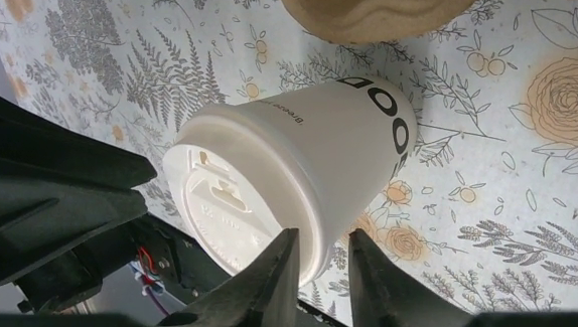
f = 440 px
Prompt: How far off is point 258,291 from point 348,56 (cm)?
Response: 20.1 cm

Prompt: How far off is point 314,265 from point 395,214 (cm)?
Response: 12.5 cm

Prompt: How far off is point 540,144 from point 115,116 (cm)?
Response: 43.4 cm

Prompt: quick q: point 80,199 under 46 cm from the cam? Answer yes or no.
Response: yes

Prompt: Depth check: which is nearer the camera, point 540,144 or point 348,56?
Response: point 540,144

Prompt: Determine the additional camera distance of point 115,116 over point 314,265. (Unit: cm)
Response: 32.3 cm

